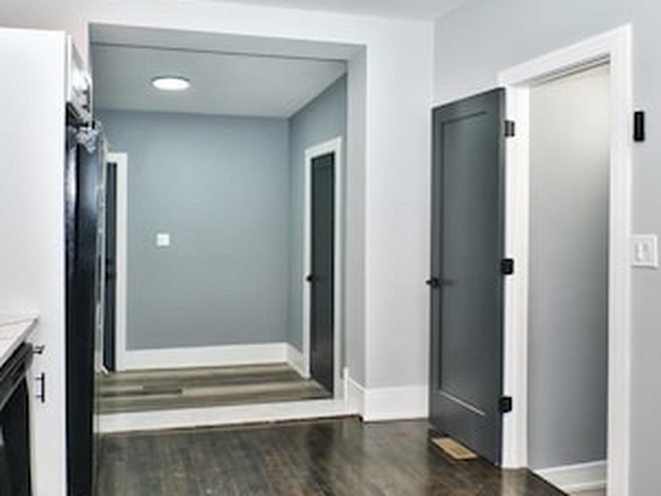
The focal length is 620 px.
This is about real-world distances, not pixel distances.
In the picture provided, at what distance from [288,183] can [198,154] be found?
3.15 ft

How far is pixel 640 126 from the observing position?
2.53m

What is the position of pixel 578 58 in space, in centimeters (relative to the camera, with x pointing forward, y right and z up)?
(282, 110, 85)

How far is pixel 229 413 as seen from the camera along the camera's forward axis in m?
4.24

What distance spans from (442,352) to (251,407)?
4.76ft

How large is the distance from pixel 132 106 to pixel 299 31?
243 cm

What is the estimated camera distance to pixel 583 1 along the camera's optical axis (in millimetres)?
2813

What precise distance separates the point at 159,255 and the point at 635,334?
4.40m

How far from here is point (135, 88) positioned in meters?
4.96

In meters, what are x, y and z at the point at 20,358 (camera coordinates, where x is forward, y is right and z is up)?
(2.14, -1.10, -0.39)

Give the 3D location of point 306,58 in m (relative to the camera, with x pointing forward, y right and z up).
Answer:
(4.25, -0.18, 1.33)

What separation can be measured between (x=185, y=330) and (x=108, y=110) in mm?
2241

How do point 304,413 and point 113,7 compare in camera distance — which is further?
point 304,413

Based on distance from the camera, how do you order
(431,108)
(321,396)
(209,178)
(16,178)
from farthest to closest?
(209,178) > (321,396) > (431,108) > (16,178)

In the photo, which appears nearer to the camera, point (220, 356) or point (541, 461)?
point (541, 461)

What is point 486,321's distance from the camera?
139 inches

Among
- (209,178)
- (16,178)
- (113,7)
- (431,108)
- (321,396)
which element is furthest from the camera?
(209,178)

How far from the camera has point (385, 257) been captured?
4.09m

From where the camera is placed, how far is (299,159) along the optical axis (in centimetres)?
597

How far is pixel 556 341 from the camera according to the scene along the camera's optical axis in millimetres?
3533

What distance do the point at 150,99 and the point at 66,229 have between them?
3.05 metres

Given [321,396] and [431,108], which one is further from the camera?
[321,396]

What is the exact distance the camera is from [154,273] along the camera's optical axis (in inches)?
232
